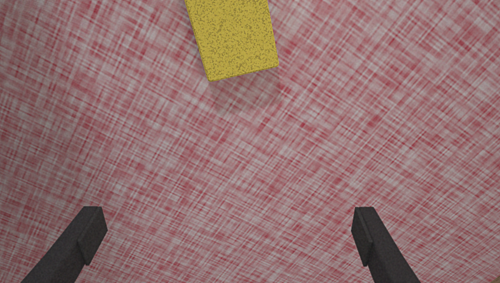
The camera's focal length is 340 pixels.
**Question:** What direction, left or right, puts the gripper in line with the spot at (72, 121)?
**Answer:** Left

**Question:** Looking at the gripper, is the spot at (405, 204) off to its left or its right?
**Answer:** Right

**Question:** In the left-right direction, how far is the spot at (475, 130) from the fingers?
**Answer:** 26.4 centimeters right

